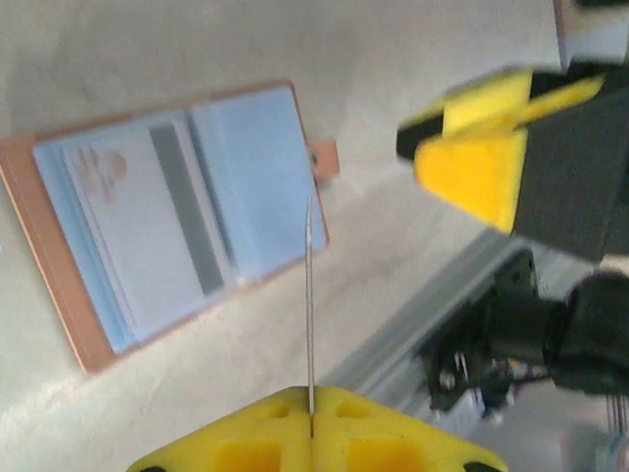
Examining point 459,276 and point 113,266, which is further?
point 459,276

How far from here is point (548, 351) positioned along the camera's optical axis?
38.0cm

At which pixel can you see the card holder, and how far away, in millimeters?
[254,176], 255 millimeters

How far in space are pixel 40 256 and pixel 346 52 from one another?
0.724 feet

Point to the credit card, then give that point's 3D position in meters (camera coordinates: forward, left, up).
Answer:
[151,225], at (0.216, 0.075, 0.005)

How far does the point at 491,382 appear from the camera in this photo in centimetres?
45.6

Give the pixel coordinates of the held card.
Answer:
[310,293]

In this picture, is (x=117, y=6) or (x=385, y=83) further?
(x=385, y=83)

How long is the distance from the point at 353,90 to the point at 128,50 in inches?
6.01

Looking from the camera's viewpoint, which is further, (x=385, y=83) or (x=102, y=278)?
(x=385, y=83)

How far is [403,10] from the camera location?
350 millimetres

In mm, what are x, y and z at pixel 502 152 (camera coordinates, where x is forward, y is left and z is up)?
(149, -58, 26)

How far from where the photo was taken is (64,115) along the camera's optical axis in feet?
0.65

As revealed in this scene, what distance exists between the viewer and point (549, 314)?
38.6 centimetres

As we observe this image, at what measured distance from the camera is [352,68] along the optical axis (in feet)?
1.04

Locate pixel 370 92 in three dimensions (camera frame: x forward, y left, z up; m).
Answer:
(0.331, -0.039, 0.100)

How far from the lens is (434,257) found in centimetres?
39.6

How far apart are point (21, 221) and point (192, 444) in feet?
0.53

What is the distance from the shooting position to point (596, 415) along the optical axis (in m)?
0.71

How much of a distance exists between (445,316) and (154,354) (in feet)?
0.85
